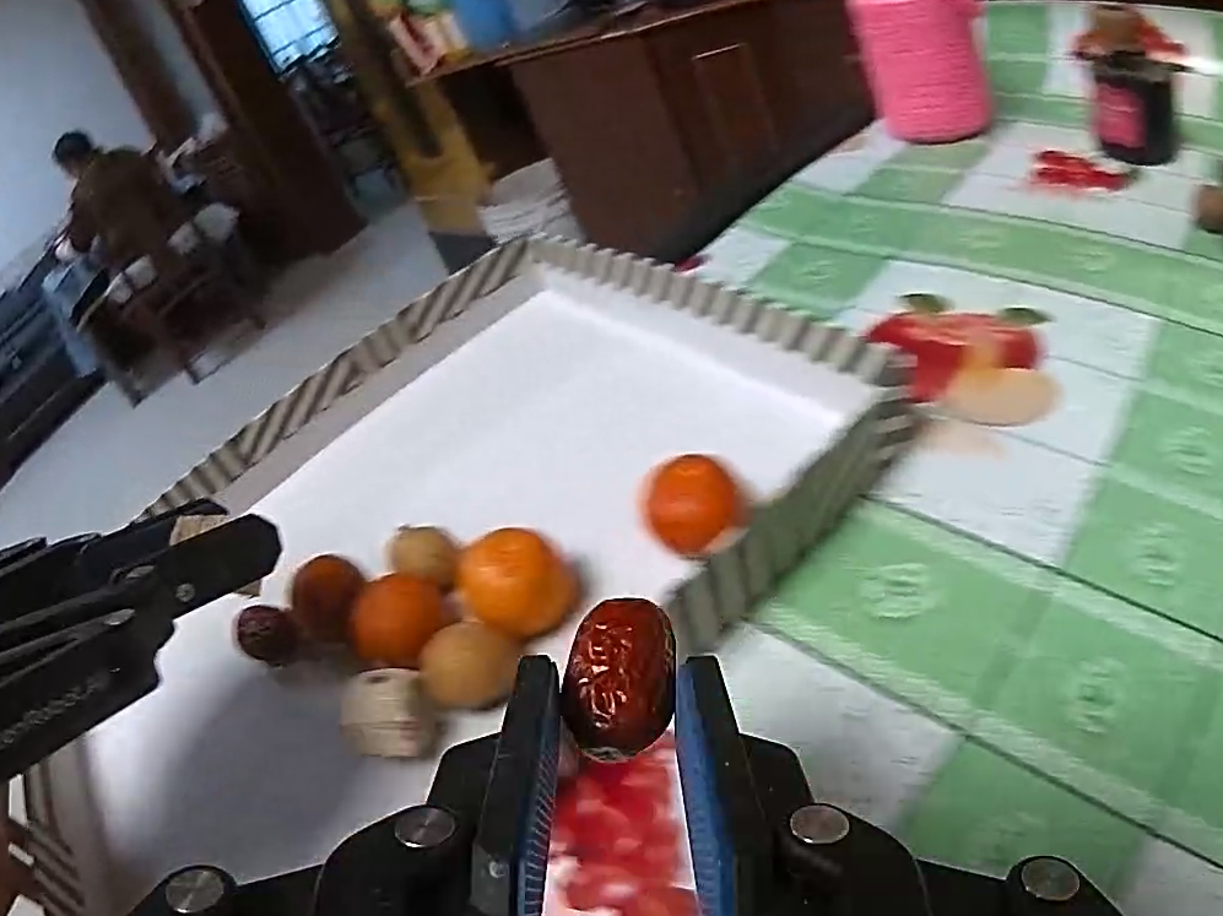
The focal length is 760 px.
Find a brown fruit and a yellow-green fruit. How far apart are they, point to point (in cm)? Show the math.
Brown fruit: at (395, 617), depth ≈ 23.0 cm
Yellow-green fruit: at (470, 661), depth ≈ 21.0 cm
Difference in the image plane ≈ 2.9 cm
Depth difference = 23.0 − 21.0 = 2.0 cm
Total distance = √(difference in the image plane² + depth difference²) = √(2.9² + 2.0²) = 3.5 cm
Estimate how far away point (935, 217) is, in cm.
34.9
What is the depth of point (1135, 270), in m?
0.265
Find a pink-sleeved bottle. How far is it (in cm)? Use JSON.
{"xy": [913, 9], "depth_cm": 35.0}
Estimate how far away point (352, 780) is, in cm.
21.6
